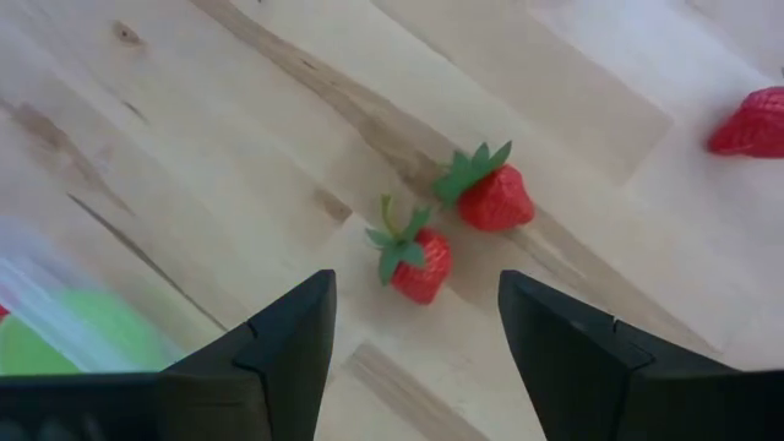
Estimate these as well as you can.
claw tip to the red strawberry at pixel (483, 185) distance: 7.5 cm.
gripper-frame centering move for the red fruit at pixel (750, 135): Right: 14.7 cm; up: 2.9 cm.
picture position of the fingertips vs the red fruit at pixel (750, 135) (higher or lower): Lower.
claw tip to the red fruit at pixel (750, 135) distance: 17.0 cm.
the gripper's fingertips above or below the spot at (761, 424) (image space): Above.
